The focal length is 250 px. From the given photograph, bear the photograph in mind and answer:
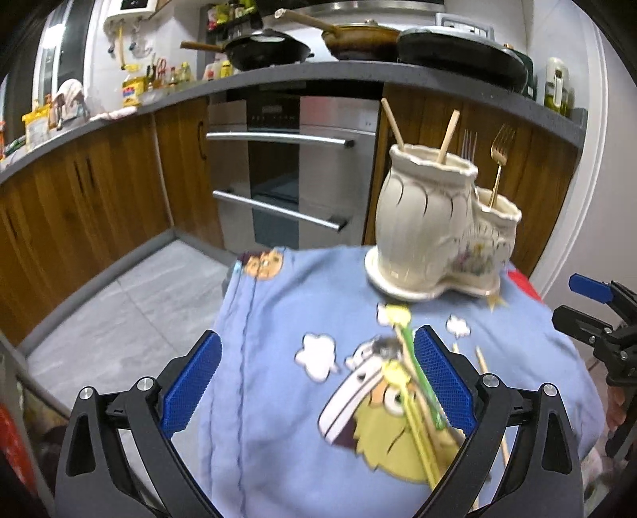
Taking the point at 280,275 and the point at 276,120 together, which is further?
the point at 276,120

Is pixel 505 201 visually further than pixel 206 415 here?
Yes

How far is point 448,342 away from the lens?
0.212 meters

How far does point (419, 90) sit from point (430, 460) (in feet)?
1.818

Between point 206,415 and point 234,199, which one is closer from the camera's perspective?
point 206,415

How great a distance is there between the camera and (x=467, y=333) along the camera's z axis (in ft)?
0.724

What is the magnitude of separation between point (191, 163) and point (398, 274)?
93.1cm

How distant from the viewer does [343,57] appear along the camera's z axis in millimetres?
569

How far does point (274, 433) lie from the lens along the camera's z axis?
142 millimetres

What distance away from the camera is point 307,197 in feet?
2.124

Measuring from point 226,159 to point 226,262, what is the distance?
1.608 feet

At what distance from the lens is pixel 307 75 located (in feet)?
1.410

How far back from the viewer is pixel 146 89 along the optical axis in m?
0.882

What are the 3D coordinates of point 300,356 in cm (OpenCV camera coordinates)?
(-1.6, 7.9, 19.6)

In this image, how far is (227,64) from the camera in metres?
1.012

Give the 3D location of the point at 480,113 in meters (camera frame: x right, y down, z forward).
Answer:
(0.308, -0.285, 0.325)

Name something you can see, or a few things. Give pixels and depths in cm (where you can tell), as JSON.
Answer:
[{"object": "grey worktop", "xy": [318, 75], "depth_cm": 42.0}, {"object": "green-handled utensil", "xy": [418, 366]}, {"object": "table run wooden cabinets", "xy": [99, 191]}, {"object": "steel oven", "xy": [290, 171], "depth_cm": 62.9}]

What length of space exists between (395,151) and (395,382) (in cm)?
19.6
